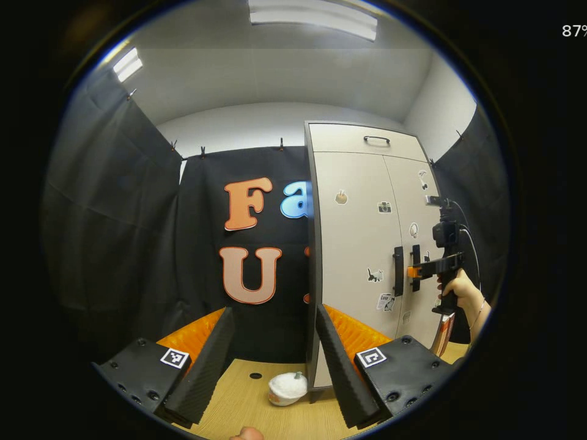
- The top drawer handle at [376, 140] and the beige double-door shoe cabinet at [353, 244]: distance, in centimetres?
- Approximately 43.6 centimetres
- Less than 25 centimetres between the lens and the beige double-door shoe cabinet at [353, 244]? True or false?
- False
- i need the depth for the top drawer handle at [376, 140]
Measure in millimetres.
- Approximately 607 millimetres
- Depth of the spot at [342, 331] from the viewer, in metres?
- Approximately 0.101 metres
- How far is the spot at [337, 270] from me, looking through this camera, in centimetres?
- Approximately 48.2 centimetres
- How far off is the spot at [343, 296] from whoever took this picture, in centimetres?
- Approximately 46.2 centimetres
